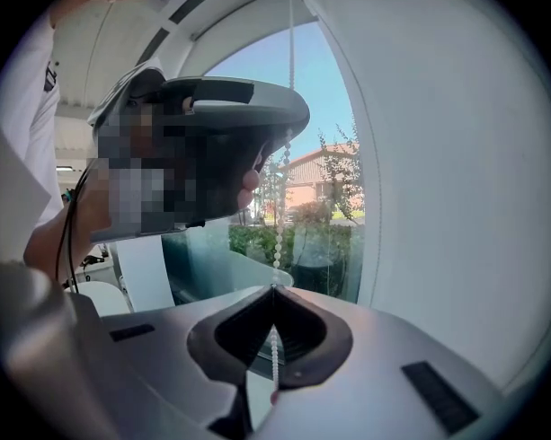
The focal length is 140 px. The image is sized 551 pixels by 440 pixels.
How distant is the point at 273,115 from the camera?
92mm

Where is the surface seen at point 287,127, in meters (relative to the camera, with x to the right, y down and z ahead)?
(0.010, -0.078, 0.101)

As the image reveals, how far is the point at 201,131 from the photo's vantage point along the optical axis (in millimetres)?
86

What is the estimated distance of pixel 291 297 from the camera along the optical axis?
0.222 ft

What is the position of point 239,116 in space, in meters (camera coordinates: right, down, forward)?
(-0.027, -0.076, 0.084)

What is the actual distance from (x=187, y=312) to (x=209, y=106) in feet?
0.412

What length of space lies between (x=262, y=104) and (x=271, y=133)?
0.079 ft

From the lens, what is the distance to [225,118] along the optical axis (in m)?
0.082

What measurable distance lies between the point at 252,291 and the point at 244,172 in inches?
3.66

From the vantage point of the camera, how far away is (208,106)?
75 millimetres

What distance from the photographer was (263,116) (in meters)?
0.089

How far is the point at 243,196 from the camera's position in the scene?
0.120m

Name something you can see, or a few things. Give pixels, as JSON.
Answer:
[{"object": "chain", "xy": [279, 242]}]

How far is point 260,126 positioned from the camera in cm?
9.4
